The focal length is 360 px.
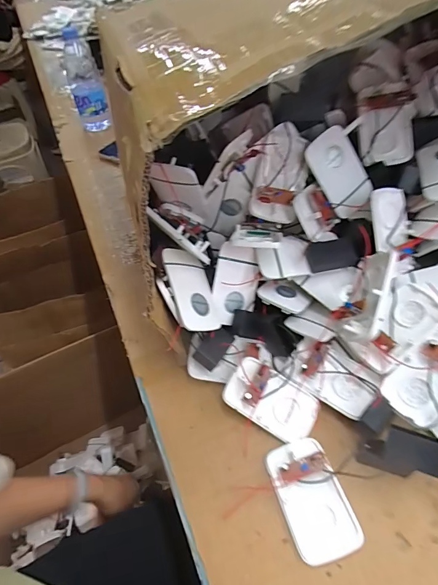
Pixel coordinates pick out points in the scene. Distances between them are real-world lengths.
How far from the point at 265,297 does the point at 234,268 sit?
0.161 feet

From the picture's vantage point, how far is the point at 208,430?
38.7 cm

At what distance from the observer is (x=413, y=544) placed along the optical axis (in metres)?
0.316

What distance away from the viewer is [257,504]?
1.091ft

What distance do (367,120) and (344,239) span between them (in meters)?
0.153

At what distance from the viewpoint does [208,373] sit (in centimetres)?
40.3

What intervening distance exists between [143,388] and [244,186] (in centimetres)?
26.2

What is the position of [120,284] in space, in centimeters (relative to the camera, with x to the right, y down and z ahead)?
(-14.3, -1.2, 53.1)

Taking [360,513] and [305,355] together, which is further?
[305,355]

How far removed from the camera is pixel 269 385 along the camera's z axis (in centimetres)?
38.9

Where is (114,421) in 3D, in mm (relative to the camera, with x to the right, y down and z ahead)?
(-326, 401, 1132)

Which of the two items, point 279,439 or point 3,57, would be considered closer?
point 279,439

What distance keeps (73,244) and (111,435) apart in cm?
62.3

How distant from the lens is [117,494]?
532 mm

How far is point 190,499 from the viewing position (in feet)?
1.137

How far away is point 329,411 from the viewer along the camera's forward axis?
382mm

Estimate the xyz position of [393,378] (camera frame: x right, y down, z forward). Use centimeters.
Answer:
(17.6, 8.7, 36.8)

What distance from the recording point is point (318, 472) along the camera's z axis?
33.9cm

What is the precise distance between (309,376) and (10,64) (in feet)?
7.831

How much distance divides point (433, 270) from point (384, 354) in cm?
10.7

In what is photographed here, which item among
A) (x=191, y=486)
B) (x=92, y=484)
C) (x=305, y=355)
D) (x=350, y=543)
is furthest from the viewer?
(x=92, y=484)

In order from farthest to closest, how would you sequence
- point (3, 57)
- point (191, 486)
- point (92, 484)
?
point (3, 57) > point (92, 484) > point (191, 486)
